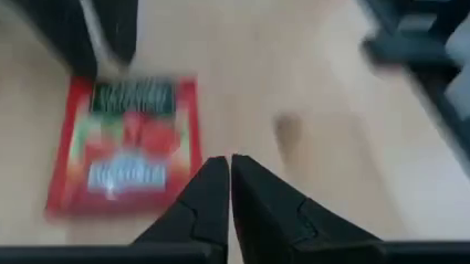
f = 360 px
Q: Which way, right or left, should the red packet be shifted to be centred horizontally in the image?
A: right
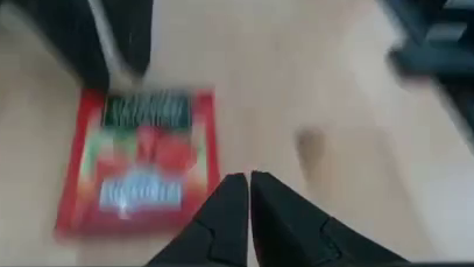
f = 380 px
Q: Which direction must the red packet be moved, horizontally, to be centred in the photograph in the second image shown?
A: right
